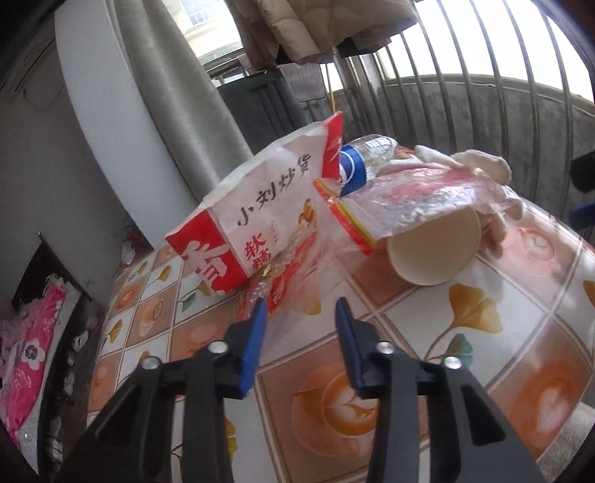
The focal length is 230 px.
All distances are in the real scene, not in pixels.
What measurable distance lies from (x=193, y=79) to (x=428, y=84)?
1007 mm

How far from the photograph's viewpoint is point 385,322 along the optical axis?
14.4 cm

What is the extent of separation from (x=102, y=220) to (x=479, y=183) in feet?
5.932

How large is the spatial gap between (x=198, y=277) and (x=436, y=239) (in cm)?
28.0

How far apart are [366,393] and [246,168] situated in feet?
0.437

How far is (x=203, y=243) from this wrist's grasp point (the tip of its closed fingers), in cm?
7.0

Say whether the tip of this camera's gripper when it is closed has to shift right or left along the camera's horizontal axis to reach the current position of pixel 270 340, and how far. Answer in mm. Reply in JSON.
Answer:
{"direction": "left", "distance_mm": 21}

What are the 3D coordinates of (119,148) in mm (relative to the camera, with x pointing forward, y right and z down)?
(597, -664, -380)

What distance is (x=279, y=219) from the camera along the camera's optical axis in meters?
0.192

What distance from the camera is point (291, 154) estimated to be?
0.156m

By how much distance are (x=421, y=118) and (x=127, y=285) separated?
1.362 m

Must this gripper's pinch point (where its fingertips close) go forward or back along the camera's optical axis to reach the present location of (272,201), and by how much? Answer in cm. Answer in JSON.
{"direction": "forward", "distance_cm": 4.0}

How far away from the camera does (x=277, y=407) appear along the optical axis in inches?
4.87

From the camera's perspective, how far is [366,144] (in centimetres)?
24.9

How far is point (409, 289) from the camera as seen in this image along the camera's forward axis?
0.156m

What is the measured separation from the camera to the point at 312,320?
0.172 m

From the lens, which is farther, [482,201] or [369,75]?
[369,75]

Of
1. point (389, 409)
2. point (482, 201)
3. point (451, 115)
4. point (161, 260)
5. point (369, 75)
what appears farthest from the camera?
point (369, 75)

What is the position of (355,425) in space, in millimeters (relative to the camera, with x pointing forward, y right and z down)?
(98, 33, 99)

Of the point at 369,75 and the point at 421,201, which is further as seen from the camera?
the point at 369,75

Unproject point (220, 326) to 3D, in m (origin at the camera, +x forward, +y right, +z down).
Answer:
(0.203, -0.074, 0.073)

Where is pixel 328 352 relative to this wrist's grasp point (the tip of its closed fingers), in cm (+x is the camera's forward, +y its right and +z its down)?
(1.4, 2.2, 3.5)

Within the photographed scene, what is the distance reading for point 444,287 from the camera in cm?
14.3

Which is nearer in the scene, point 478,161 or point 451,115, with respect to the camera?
point 478,161

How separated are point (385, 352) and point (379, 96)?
1.487 m

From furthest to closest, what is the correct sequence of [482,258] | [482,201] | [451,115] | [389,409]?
1. [451,115]
2. [482,258]
3. [482,201]
4. [389,409]

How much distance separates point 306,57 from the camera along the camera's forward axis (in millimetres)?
573
